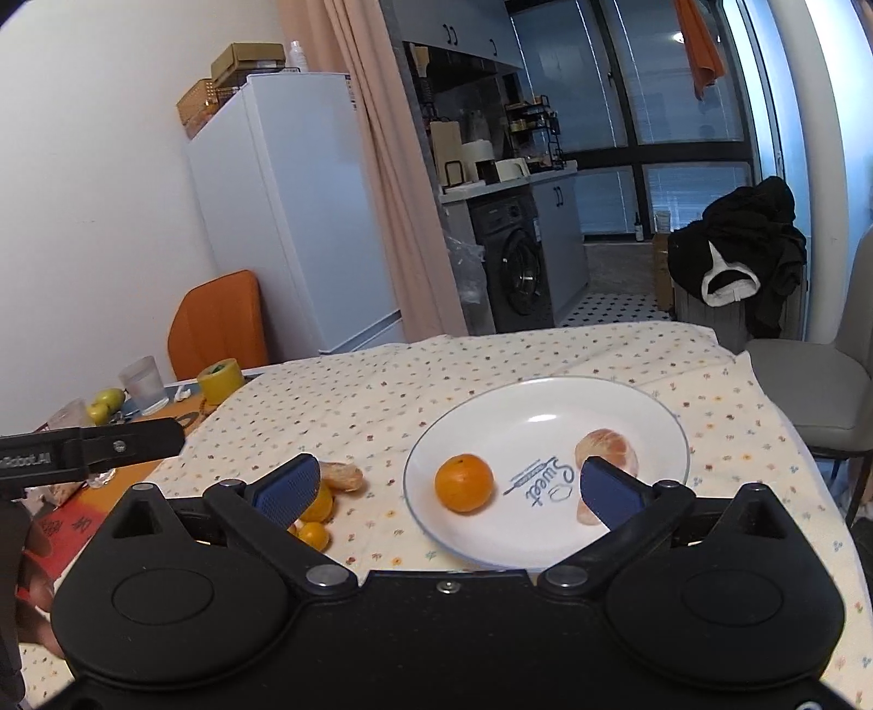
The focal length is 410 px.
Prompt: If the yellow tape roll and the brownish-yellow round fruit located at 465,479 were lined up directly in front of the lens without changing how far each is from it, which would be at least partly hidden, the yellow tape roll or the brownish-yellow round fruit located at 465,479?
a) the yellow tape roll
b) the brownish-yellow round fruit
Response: a)

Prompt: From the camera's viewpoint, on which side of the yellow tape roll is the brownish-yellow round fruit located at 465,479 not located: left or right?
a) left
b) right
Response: a)

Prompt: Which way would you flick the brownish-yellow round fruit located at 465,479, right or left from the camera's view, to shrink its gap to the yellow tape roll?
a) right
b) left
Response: b)

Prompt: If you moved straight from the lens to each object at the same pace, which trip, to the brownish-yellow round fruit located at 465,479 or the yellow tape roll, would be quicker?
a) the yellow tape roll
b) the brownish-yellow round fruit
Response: b)

